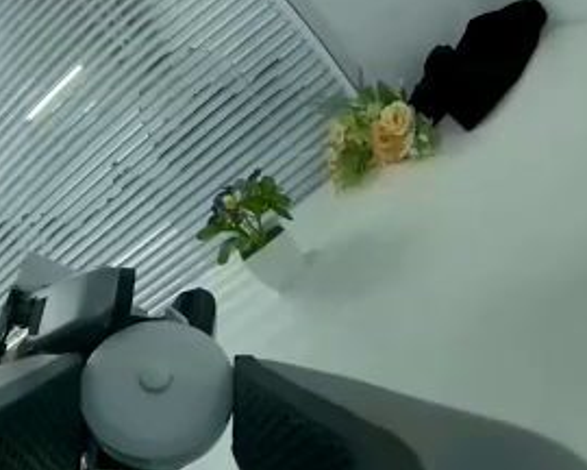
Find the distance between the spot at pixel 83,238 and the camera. 55.4 centimeters.
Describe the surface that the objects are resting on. They are resting on a plain, smooth white surface.
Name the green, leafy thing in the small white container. A potted plant
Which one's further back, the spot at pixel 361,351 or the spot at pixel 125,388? The spot at pixel 361,351.
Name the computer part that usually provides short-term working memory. RAM
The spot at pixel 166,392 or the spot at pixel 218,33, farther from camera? The spot at pixel 218,33.
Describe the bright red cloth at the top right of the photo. The cloth-like item at the top right is black, not red.
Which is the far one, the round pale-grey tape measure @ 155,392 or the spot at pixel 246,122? The spot at pixel 246,122.
